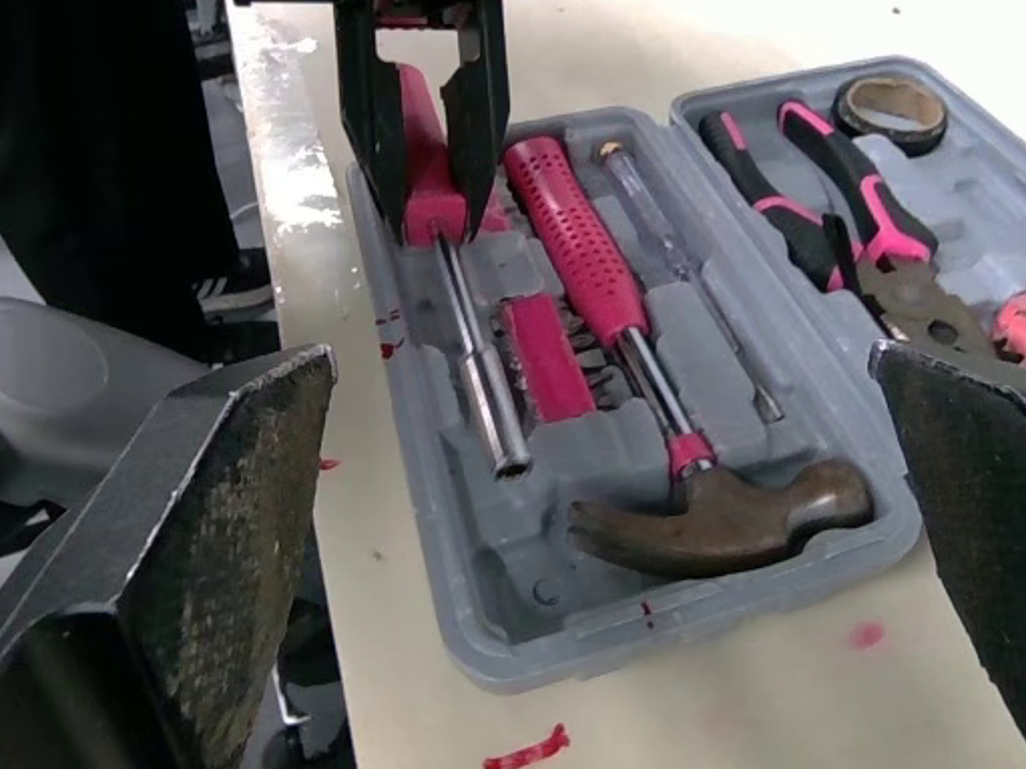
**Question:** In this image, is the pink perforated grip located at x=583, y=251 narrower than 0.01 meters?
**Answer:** No.

